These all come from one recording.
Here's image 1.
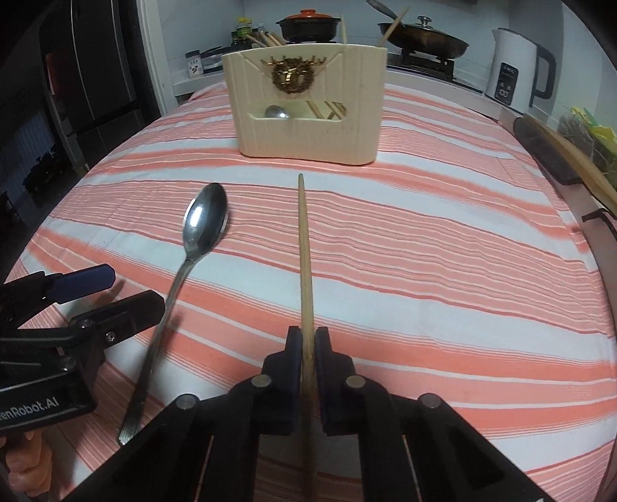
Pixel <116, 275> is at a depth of 15.9 cm.
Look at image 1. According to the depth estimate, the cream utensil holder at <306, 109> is 20.1 cm from the camera.
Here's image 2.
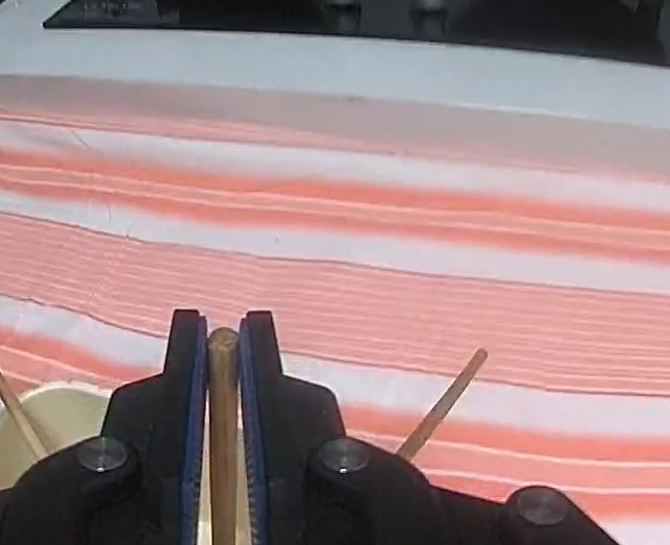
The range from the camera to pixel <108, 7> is 63.1 cm.
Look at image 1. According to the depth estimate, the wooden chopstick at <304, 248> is 16.3 cm from the camera.
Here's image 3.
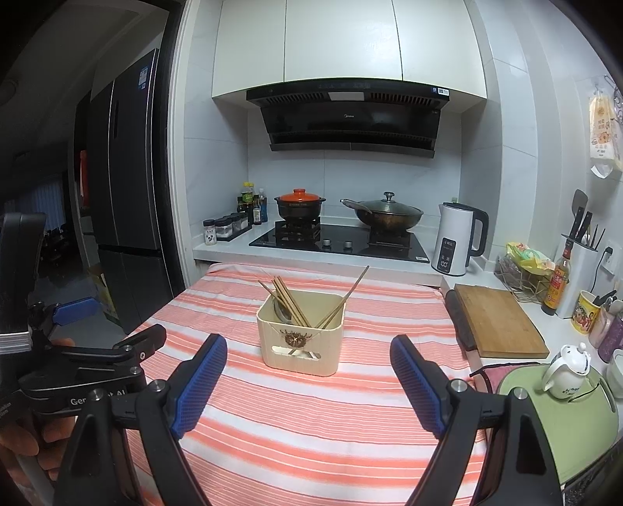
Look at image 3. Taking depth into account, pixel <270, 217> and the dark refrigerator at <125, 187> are 89.9 cm apart.
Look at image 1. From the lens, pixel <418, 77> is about 44.5 cm away.
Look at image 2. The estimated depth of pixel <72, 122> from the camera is 54.2 cm.
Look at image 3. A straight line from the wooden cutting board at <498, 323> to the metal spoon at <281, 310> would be 53.5 cm long.
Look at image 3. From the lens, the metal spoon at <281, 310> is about 52.0 cm away.
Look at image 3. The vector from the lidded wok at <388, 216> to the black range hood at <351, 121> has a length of 52.2 cm.
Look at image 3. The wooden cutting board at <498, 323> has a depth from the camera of 43.8 cm.
